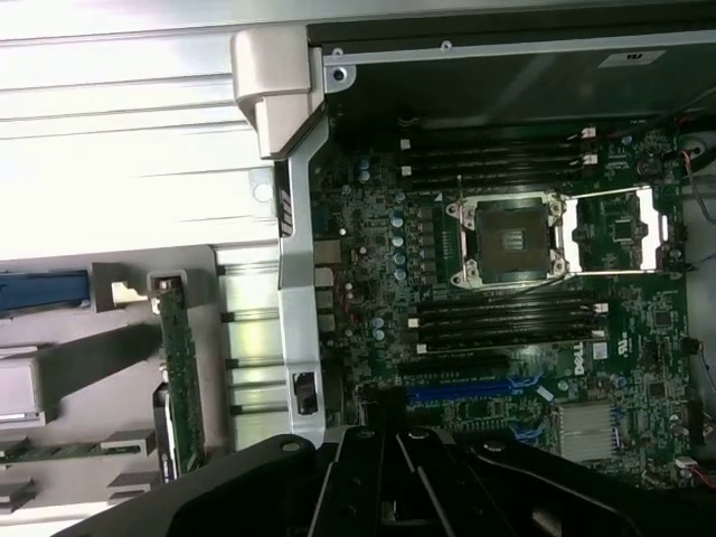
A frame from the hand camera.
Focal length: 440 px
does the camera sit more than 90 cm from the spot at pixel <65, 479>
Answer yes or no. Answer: no
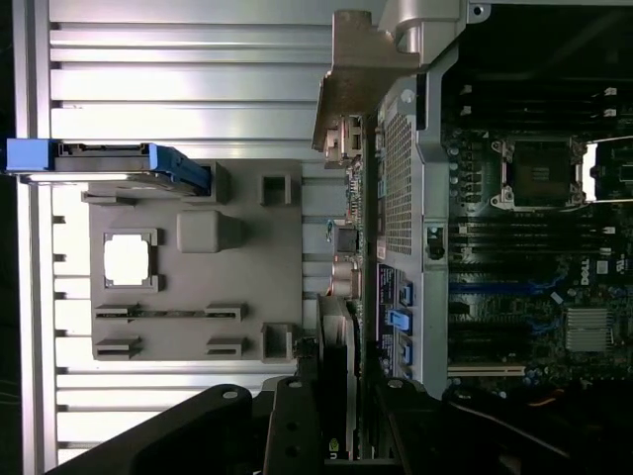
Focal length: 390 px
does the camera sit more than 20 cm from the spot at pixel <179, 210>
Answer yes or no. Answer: yes
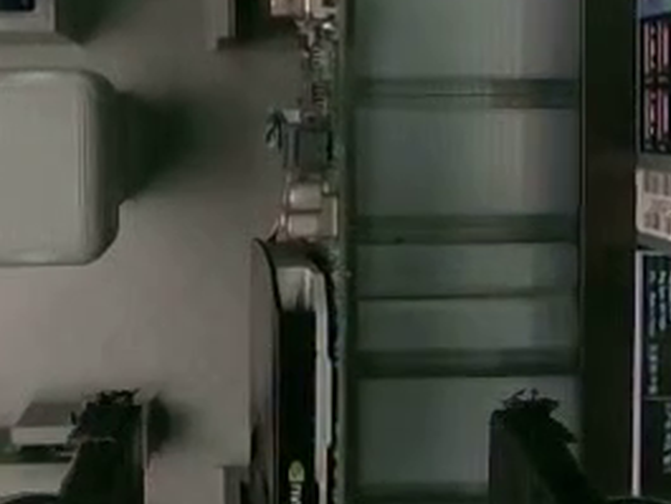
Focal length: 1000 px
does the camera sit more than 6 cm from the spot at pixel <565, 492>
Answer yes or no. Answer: yes
